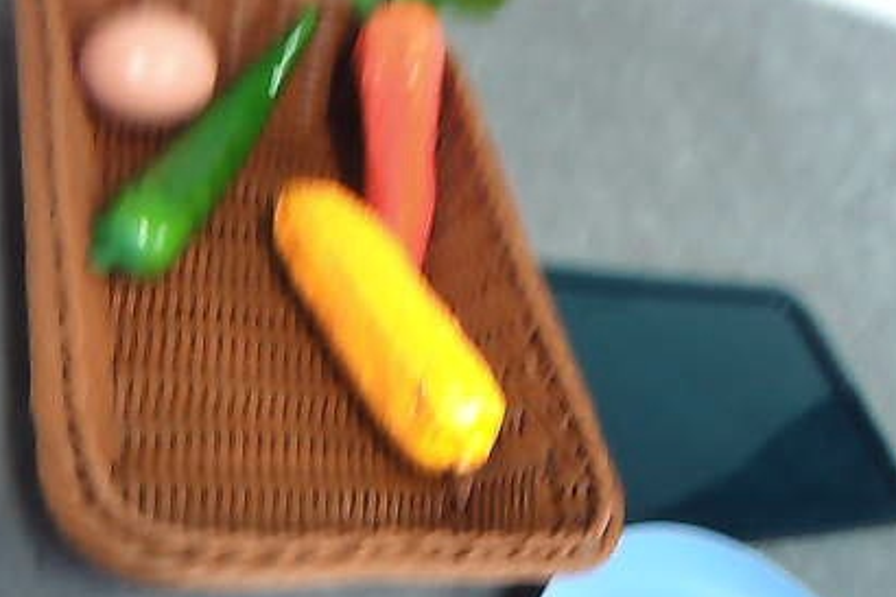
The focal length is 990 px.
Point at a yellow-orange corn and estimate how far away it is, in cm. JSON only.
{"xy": [385, 326], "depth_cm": 37.1}
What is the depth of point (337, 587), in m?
0.363
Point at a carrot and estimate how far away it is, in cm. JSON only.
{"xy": [398, 99], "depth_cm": 43.1}
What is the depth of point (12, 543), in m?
0.317
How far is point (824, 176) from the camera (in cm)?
74.5
